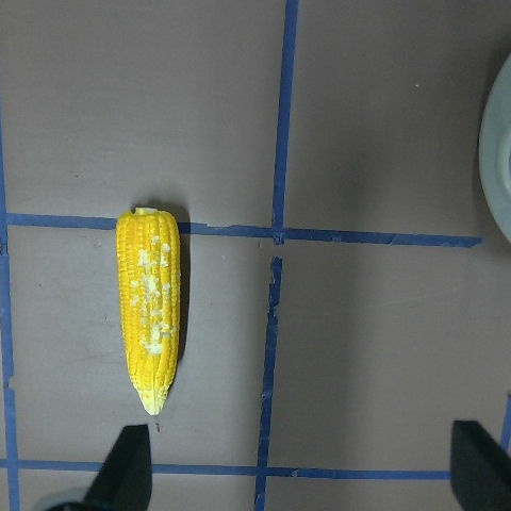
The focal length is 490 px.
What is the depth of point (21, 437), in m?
0.467
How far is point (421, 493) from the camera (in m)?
0.498
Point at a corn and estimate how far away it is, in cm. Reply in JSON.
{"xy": [147, 238], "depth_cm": 38.3}
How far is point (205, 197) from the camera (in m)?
0.426
